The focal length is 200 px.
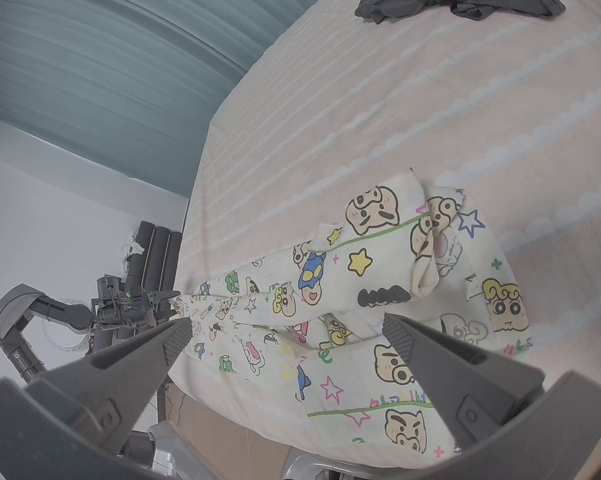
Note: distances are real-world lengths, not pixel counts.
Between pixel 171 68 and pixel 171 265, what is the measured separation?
1784mm

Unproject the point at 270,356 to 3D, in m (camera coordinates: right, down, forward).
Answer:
(-0.037, 0.155, 0.250)

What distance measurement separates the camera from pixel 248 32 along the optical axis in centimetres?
87.7

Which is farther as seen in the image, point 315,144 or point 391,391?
point 315,144

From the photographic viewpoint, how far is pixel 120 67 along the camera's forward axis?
32.02 inches

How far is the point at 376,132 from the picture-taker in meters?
0.245

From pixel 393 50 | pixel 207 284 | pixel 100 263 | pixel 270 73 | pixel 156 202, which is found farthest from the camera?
pixel 156 202

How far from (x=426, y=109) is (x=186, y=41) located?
5.136 ft

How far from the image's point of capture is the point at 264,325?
0.262 metres

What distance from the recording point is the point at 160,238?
1887mm

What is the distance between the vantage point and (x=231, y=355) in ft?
0.983

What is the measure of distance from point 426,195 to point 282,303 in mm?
196

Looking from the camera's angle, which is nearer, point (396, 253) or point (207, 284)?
point (396, 253)

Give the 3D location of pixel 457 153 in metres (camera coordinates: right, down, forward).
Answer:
(0.163, -0.083, 0.168)

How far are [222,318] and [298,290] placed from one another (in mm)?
171

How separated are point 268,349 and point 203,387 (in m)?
0.271

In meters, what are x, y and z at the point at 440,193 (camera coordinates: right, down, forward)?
(0.136, -0.041, 0.175)

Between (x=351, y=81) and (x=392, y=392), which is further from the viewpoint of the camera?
(x=351, y=81)

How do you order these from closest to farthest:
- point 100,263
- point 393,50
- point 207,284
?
1. point 393,50
2. point 207,284
3. point 100,263

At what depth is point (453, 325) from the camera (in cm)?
14.5

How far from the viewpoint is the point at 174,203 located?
2.127 meters

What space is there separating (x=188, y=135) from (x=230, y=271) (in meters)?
1.762

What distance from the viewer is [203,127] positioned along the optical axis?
1.517 metres
